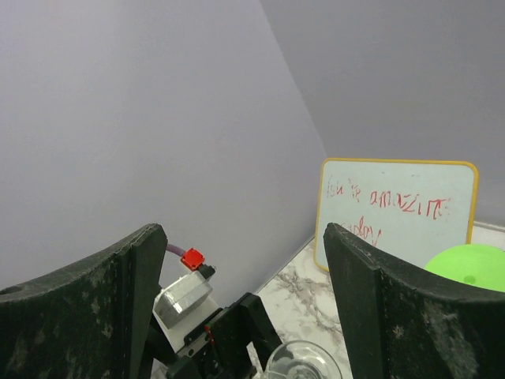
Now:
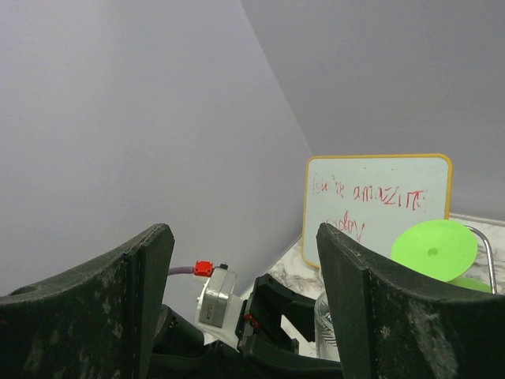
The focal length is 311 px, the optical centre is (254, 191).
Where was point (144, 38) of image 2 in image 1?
[158, 34]
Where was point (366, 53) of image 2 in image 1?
[389, 52]
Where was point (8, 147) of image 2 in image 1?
[20, 145]
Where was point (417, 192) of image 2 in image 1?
[438, 200]
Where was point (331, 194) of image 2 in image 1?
[346, 198]
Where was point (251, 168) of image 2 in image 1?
[264, 168]
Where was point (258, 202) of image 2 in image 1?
[270, 203]
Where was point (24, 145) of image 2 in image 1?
[36, 143]
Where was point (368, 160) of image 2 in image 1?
[387, 165]
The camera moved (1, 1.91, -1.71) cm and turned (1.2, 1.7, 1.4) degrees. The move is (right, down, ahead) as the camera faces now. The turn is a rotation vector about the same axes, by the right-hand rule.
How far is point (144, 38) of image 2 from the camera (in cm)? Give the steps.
Match in image 1: (158, 34)
Lens distortion: small
Without the rotation = (158, 34) rotated by (-1.2, -1.7, -1.4) degrees = (145, 43)
Disparity in y = 43 - 38 = 5 px, too small to triangulate
Depth by eye ~ 67.0 cm
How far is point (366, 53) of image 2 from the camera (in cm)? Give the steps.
Match in image 1: (389, 52)
Lens distortion: small
Without the rotation = (389, 52) rotated by (-1.2, -1.7, -1.4) degrees = (374, 58)
Disparity in x = 374 - 366 = 8 px, too small to triangulate
Depth by eye ~ 64.9 cm
